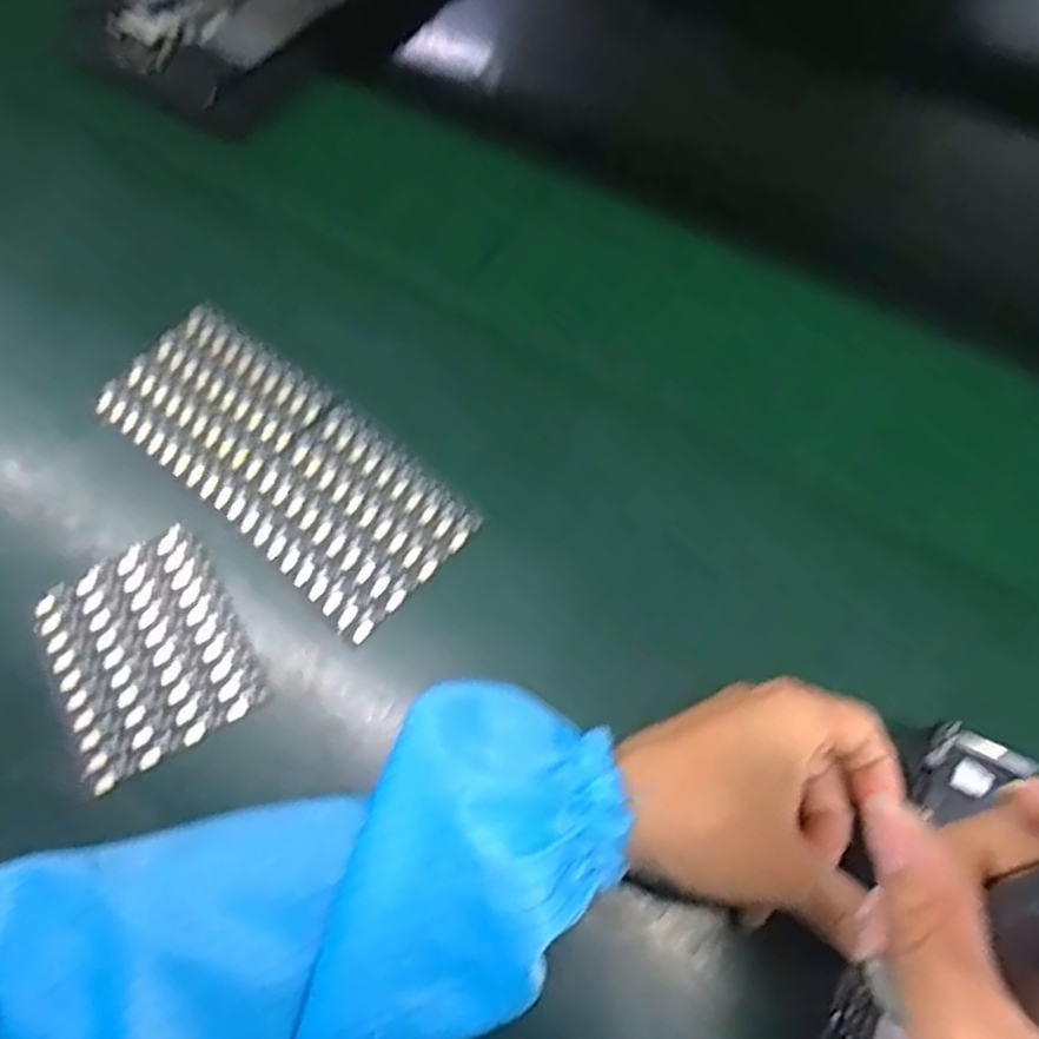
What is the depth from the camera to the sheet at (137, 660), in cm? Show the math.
Opposite edges: (58, 705), (235, 612)
True size across the view ~ 8.9 cm
Size in the image = sqrt((235 - 58)**2 + (705 - 612)**2) = 200 px
Focal length ~ 870 px
Distance from the camera = focal length * true size / size in the image = 870 * 8.9 / 200 = 38.7 cm
